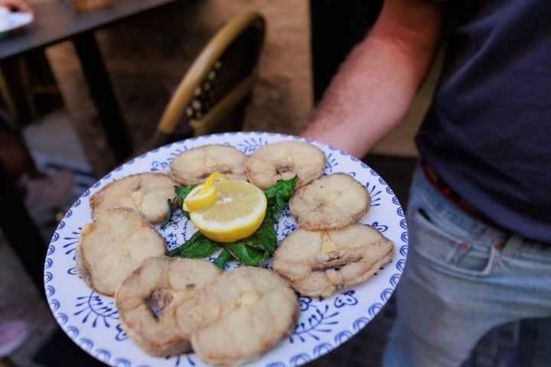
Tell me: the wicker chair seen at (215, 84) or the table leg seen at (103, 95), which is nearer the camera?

the wicker chair

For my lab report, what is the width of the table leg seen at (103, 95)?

about 0.2 ft

